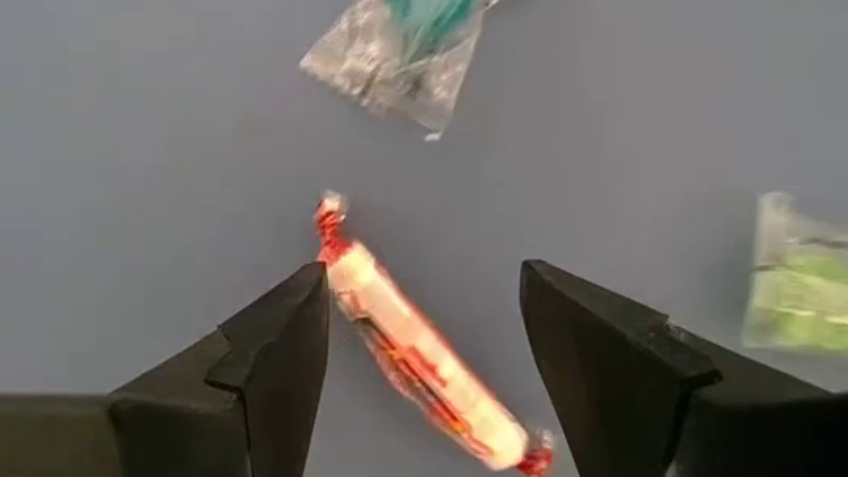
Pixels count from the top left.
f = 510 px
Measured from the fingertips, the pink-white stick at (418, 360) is 1.8 centimeters away.
